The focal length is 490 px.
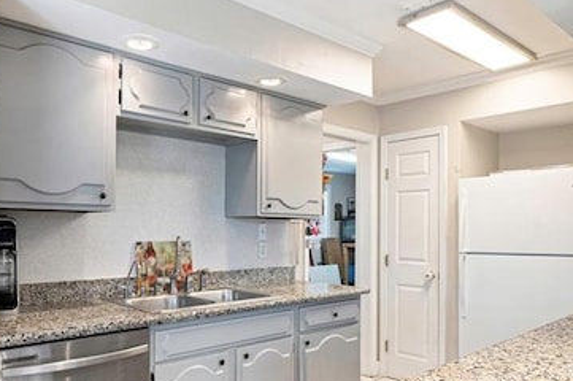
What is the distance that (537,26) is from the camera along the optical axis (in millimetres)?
3174

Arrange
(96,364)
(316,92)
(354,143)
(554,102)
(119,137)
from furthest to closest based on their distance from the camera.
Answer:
(354,143)
(554,102)
(316,92)
(119,137)
(96,364)

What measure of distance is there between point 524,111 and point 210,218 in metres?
2.48

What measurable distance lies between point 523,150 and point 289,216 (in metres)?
2.49

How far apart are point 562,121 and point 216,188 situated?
288 centimetres

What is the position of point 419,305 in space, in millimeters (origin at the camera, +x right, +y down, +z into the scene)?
(1103, 980, 4171)

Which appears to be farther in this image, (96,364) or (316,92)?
(316,92)

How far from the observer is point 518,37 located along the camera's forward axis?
3.33m

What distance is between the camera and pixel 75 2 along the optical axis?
1867 millimetres

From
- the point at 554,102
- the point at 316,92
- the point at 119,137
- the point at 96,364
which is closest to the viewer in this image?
the point at 96,364

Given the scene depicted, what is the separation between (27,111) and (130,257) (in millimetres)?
987

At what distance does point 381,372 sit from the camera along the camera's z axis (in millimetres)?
4298

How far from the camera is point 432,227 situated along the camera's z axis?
416cm

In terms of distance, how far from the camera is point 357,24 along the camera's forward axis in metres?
3.01

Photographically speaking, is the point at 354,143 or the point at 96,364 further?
the point at 354,143

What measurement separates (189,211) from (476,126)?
8.54 feet

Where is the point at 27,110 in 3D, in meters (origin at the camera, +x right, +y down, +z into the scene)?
(-1.08, -0.33, 1.97)

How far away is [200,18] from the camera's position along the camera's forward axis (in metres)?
2.29

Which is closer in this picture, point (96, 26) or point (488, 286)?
point (96, 26)

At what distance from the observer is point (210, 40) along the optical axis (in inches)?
91.2

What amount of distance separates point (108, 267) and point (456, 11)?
90.1 inches

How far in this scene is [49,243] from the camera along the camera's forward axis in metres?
2.29

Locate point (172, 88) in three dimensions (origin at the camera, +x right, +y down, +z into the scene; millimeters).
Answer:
(-587, -511, 2495)
